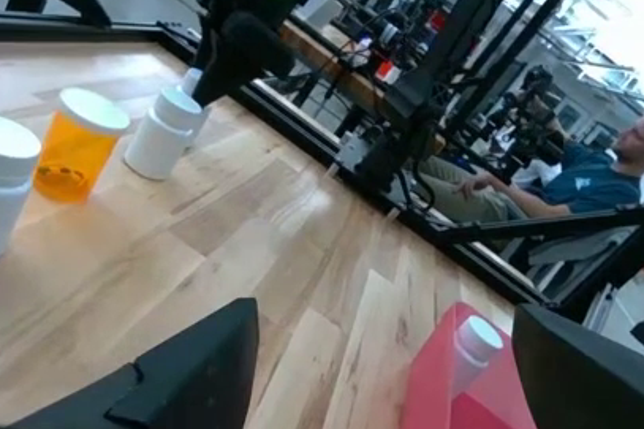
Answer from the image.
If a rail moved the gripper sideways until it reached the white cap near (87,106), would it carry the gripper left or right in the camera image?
Left
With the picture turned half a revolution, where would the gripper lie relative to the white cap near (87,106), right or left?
Left
